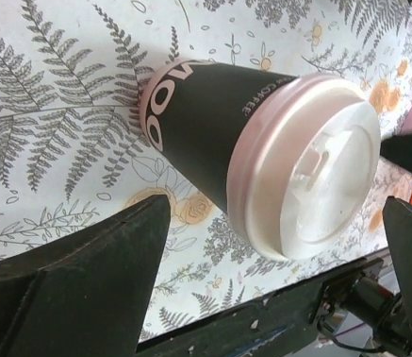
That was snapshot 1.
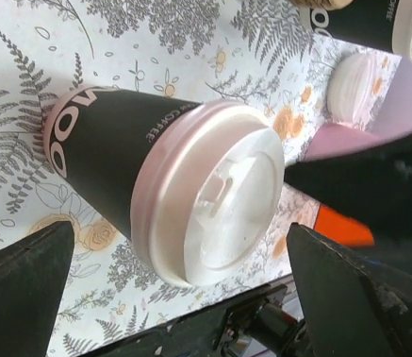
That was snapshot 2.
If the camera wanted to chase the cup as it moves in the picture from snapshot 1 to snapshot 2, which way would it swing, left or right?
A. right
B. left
B
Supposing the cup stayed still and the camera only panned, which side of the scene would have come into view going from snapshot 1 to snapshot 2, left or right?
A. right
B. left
A
